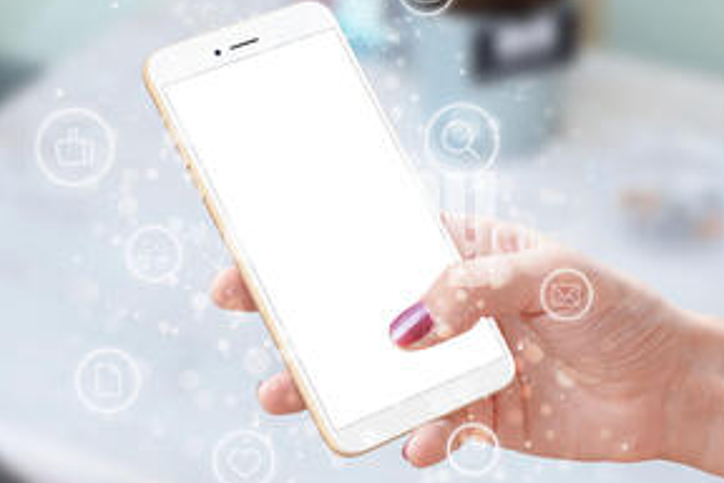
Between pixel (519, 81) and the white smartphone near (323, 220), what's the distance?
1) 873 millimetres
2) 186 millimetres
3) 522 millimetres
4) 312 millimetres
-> 4
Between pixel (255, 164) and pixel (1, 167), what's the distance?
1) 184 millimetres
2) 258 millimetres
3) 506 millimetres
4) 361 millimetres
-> 4
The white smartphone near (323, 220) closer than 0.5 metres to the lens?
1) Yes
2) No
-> 2
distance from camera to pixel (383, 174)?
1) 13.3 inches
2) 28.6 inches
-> 2
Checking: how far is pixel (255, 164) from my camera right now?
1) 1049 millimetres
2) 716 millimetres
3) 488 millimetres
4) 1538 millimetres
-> 2
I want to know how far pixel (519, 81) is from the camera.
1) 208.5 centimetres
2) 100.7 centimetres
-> 2
